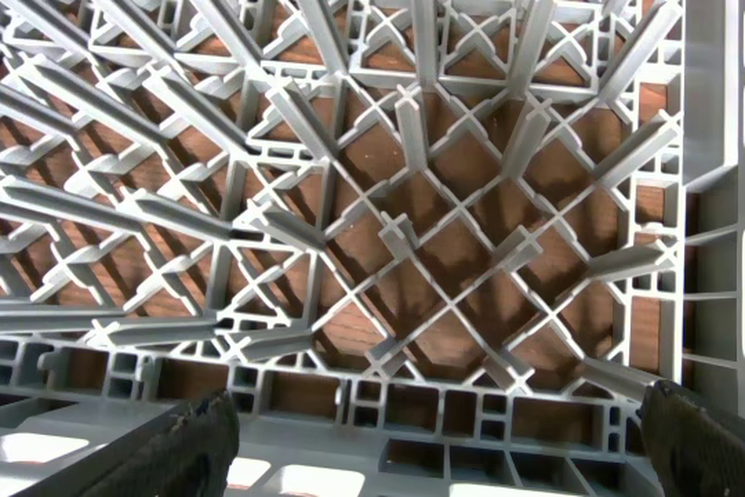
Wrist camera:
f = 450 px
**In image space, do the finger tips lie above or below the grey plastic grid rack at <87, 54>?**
Below.

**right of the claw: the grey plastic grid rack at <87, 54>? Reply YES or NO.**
NO

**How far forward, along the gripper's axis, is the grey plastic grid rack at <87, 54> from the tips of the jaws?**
9.0 in forward.

